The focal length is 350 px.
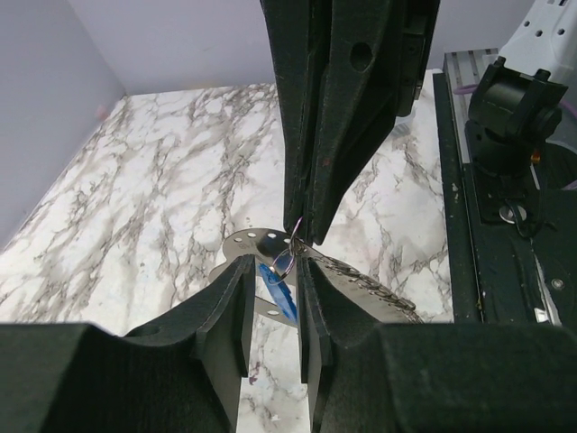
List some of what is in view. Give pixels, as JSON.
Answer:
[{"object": "ring", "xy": [283, 262]}, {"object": "blue key", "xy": [278, 290]}]

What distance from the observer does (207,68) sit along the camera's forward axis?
2.587 feet

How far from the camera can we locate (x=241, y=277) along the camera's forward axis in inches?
4.59

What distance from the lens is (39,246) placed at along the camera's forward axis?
58.4cm

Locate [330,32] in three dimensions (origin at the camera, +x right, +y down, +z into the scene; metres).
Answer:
(0.014, -0.070, 0.130)

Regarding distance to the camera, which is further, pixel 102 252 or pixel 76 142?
pixel 76 142

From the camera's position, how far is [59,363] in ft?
0.105

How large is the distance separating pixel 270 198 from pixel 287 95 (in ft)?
1.321

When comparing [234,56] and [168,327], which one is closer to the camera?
[168,327]

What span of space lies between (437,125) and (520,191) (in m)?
0.176

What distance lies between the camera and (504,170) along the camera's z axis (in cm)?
45.8

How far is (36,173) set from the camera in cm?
66.7

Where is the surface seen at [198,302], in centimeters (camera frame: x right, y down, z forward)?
(-2.4, 2.2, 9.3)

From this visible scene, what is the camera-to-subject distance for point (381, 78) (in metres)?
0.156

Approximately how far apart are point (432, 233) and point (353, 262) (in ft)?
0.353

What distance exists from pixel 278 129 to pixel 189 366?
2.026 feet

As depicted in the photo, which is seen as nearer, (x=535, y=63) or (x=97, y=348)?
(x=97, y=348)

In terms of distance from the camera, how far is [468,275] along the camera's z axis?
413 millimetres
